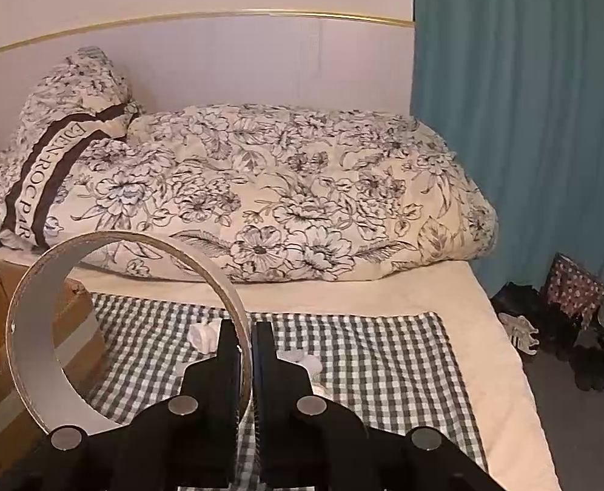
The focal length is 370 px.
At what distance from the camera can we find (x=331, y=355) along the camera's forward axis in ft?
1.799

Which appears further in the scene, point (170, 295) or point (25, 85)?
point (25, 85)

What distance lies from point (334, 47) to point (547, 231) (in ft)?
4.189

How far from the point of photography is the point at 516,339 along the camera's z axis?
1.414m

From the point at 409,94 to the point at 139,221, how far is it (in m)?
1.040

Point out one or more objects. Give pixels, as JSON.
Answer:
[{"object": "tape roll", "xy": [32, 330]}]

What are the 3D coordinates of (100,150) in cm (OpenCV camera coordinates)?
(-44.2, -21.3, 72.8)

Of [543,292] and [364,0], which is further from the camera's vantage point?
[543,292]

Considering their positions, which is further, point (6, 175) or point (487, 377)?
point (6, 175)

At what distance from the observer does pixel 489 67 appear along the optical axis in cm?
119.7

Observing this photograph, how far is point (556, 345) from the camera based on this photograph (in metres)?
1.386

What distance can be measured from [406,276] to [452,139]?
84.1cm

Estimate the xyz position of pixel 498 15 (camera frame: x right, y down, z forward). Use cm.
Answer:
(79.3, -85.2, 109.3)

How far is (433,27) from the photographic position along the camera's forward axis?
1145mm

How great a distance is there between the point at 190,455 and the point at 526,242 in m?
1.852

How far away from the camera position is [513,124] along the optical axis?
1288 mm

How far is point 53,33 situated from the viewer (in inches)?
45.69

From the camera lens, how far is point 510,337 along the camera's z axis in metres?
1.432
